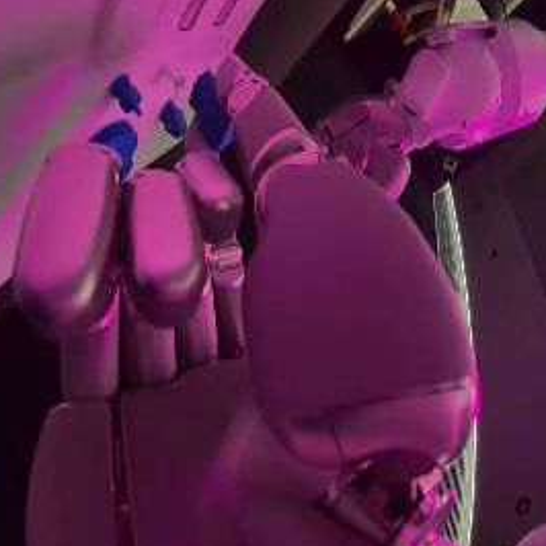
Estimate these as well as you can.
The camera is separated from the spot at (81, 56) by 85 millimeters.
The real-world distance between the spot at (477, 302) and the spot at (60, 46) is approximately 2302 millimeters.
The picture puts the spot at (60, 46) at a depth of 71 millimeters.
